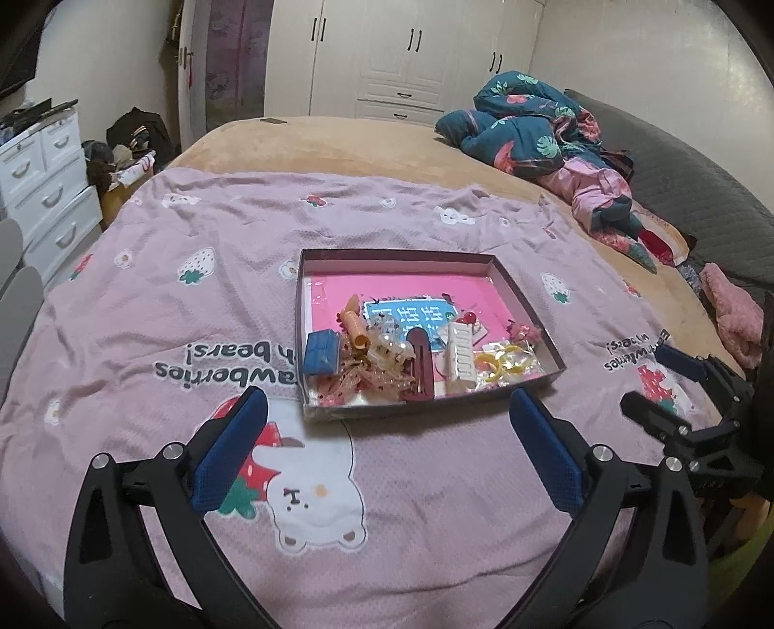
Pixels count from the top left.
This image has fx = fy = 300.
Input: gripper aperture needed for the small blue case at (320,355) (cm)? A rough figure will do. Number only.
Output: 3
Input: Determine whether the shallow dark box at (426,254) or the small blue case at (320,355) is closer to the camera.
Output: small blue case
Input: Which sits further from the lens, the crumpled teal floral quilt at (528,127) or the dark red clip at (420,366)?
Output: crumpled teal floral quilt
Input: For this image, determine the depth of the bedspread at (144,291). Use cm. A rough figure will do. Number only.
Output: 30
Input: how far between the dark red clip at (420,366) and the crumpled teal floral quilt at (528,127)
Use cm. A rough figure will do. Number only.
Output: 119
